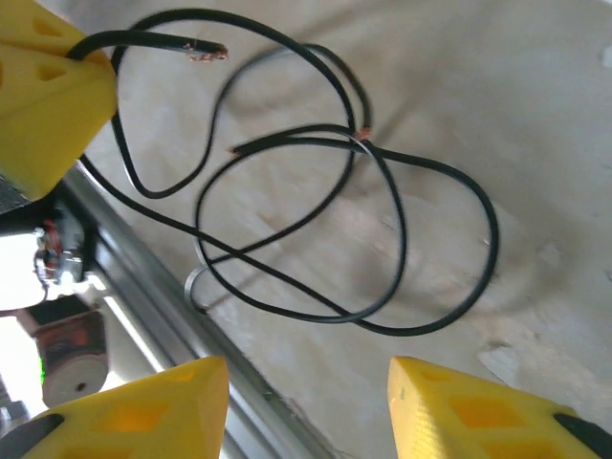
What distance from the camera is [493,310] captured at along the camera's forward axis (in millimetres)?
127

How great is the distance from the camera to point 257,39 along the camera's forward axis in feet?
0.563

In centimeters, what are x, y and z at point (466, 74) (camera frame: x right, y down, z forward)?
(5.1, -5.1, 12.0)

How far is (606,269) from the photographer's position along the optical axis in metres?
0.106

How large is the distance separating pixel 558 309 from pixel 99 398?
125 millimetres

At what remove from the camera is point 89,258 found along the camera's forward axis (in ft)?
1.115

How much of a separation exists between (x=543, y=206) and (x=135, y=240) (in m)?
0.264

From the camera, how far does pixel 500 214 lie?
12.1 centimetres

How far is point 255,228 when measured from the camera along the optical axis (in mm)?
195

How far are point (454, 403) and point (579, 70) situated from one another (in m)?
0.096

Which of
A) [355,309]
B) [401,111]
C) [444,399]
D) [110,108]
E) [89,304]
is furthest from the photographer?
[89,304]

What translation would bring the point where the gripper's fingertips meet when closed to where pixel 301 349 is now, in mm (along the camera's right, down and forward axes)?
(-3, 23, 96)

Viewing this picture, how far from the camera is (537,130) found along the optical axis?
0.362 feet

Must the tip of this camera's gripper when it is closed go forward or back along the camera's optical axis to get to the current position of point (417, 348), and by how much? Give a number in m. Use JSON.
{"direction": "forward", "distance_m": 0.055}

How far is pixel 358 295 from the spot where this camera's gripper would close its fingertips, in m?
0.073

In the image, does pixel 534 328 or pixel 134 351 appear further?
pixel 134 351

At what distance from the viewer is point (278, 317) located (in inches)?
7.71

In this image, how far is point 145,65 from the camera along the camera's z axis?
0.231 metres

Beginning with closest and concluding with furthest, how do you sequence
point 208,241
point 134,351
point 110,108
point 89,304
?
point 110,108
point 208,241
point 134,351
point 89,304

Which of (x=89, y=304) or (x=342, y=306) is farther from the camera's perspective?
(x=89, y=304)

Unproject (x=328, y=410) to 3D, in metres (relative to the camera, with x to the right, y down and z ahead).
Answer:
(0.011, 0.088, 0.185)

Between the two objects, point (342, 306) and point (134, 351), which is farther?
point (134, 351)

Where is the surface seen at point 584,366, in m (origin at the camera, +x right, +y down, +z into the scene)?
(0.085, 0.041, 0.113)

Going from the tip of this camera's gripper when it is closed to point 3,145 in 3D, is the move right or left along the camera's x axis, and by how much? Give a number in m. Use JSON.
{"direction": "left", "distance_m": 0.068}

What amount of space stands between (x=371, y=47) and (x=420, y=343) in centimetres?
11.4

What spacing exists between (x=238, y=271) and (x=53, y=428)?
0.150m

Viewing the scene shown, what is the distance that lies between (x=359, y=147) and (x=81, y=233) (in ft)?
0.933
